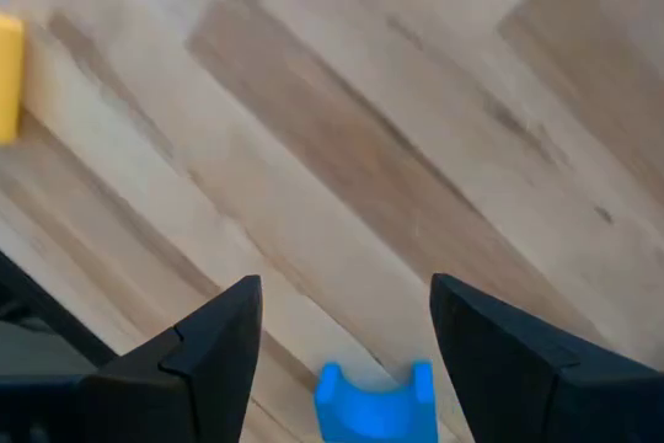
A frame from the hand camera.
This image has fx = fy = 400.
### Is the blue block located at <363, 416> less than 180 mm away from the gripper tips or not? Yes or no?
yes

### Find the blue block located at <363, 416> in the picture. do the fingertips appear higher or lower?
higher

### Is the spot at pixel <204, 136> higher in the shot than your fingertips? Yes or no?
yes

